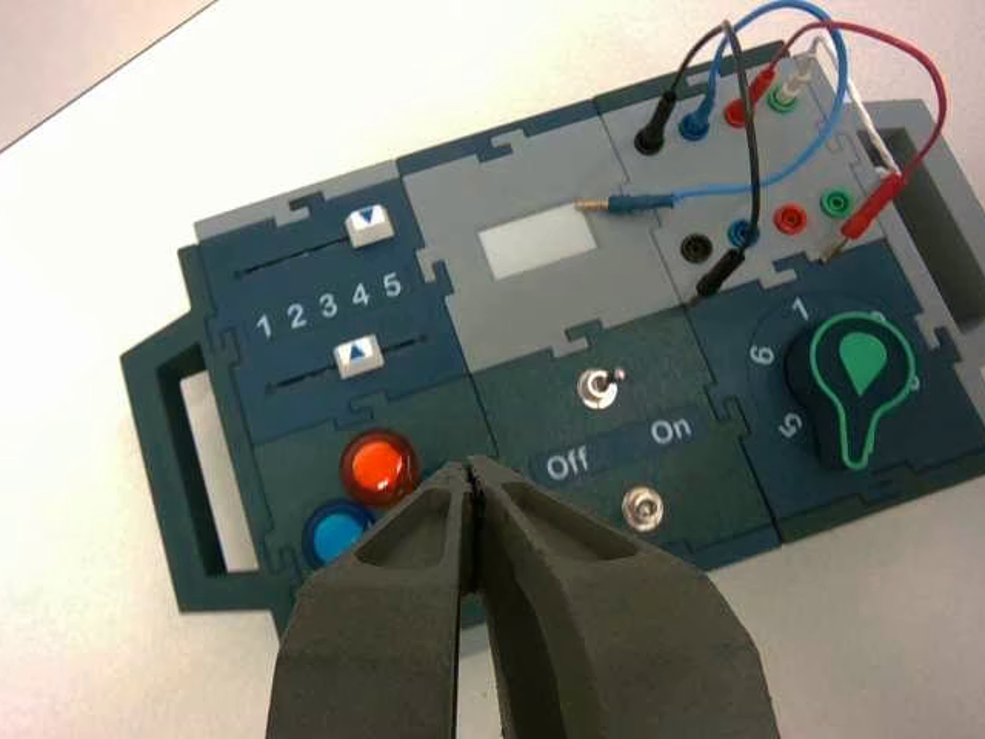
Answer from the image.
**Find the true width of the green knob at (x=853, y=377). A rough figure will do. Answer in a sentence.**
The span of the green knob at (x=853, y=377) from edge to edge is 44 millimeters.

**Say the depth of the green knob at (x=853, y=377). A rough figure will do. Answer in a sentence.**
The camera is separated from the green knob at (x=853, y=377) by 262 millimeters.

